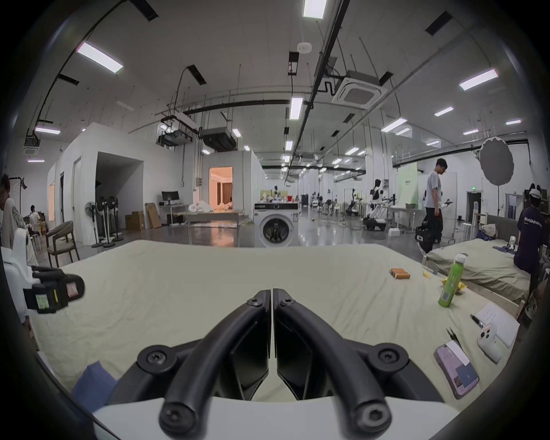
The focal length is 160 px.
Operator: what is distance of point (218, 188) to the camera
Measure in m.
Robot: 7.32 m.
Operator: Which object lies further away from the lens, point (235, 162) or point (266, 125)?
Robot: Point (266, 125).
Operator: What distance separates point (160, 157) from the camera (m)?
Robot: 4.91 m.
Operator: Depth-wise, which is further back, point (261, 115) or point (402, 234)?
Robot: Point (261, 115).
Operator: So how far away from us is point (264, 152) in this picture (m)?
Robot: 8.83 m.
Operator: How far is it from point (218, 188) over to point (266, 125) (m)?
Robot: 4.44 m.
